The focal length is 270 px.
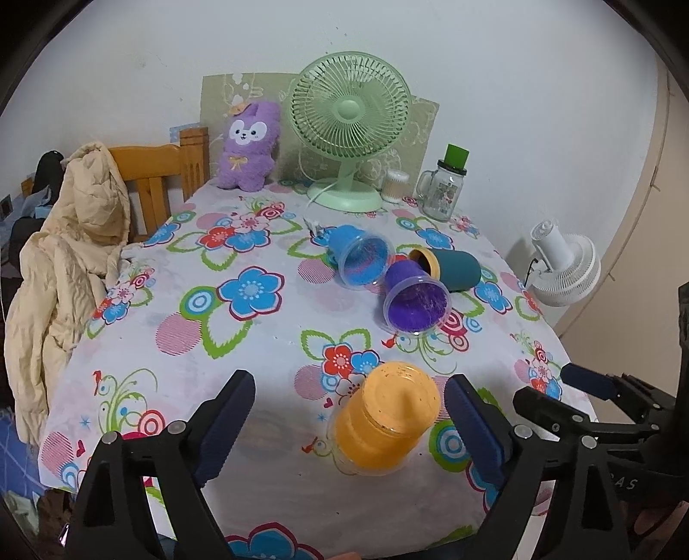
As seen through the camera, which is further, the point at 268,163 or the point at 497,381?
the point at 268,163

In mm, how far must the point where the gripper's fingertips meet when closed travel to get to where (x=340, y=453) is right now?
114

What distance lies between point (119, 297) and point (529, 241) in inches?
45.94

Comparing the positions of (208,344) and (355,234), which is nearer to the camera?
(208,344)

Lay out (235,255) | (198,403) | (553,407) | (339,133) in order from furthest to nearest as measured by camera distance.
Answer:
(339,133) > (235,255) > (198,403) > (553,407)

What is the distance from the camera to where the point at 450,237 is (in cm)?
54.2

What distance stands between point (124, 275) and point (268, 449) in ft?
1.073

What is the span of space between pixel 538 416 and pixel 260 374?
230mm

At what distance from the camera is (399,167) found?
2.100 ft

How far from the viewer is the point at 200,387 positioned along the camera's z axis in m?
0.211

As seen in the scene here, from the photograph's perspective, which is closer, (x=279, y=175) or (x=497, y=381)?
(x=497, y=381)

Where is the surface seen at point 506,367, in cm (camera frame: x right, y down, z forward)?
(20.9, 8.7, 29.4)

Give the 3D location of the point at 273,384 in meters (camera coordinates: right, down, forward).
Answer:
(-0.069, 0.078, 0.232)

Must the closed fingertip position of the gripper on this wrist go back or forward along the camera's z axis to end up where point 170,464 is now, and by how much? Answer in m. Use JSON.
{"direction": "back", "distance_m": 0.079}

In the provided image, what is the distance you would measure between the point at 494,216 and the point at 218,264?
817 mm

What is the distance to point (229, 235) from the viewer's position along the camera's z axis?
399 mm

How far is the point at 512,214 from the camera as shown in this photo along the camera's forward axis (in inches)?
29.30

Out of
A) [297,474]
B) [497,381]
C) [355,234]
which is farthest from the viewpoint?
[355,234]

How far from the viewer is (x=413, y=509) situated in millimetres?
163

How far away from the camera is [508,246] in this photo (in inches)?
32.78

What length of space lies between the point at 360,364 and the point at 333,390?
0.043 metres

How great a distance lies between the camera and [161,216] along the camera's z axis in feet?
2.017

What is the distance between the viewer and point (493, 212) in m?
0.738

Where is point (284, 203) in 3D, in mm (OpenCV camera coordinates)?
(-132, -204, 519)

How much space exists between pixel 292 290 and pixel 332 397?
0.151 m

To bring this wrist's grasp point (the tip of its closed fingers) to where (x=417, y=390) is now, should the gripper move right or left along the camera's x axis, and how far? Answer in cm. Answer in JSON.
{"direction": "right", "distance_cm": 4.6}

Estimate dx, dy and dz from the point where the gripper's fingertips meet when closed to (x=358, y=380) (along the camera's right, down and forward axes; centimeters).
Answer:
(1.1, 4.4, 12.3)
